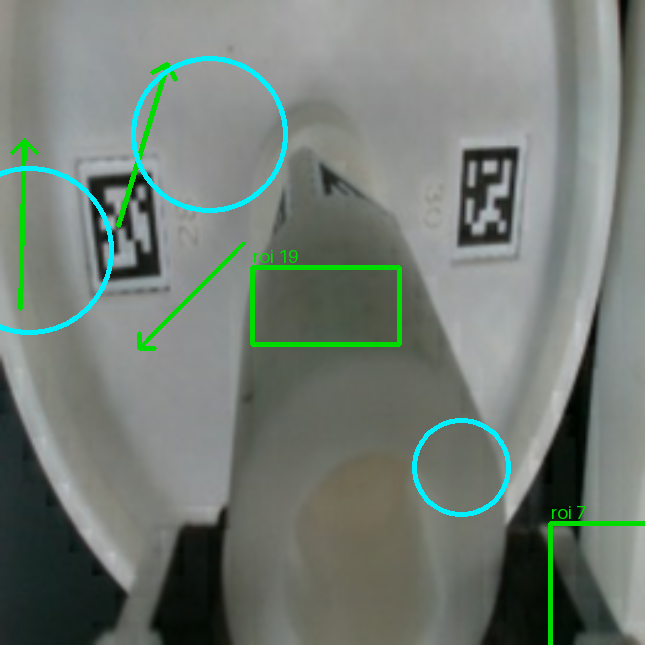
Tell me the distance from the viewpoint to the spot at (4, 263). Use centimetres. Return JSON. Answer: {"estimate_cm": 15.0}
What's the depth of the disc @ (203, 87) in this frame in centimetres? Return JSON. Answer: {"estimate_cm": 14.9}
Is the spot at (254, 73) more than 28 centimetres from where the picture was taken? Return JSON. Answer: {"estimate": false}
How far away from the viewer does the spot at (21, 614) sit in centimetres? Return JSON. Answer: {"estimate_cm": 18.2}
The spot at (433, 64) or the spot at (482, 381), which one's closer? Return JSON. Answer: {"estimate": "spot at (433, 64)"}
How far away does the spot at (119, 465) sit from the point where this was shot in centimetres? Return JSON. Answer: {"estimate_cm": 17.3}
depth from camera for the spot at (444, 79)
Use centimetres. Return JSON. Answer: {"estimate_cm": 15.7}
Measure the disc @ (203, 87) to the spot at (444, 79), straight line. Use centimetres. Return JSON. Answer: {"estimate_cm": 8.2}
